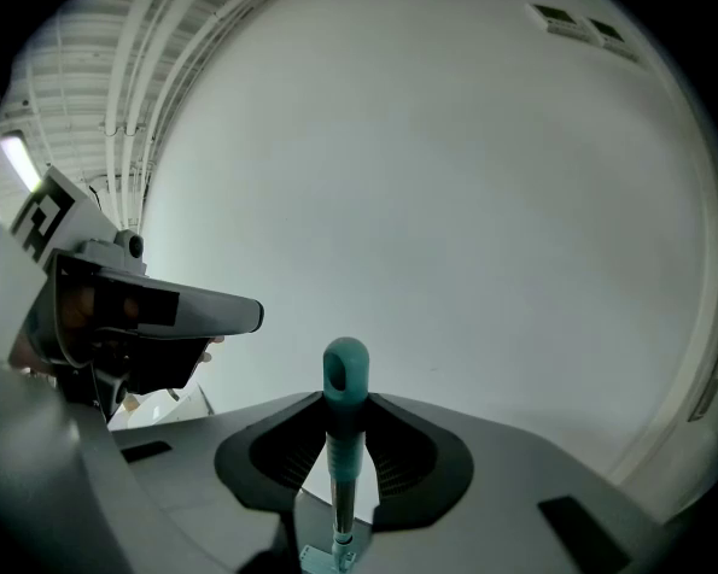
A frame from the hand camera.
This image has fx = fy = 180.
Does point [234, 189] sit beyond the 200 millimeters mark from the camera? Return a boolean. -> True
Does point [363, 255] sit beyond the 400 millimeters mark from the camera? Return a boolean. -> False
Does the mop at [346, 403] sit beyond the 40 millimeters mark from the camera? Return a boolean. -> True
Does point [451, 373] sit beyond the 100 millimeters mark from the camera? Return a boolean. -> True
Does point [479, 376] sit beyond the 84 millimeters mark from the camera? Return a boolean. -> True
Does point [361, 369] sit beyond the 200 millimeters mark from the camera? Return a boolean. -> False
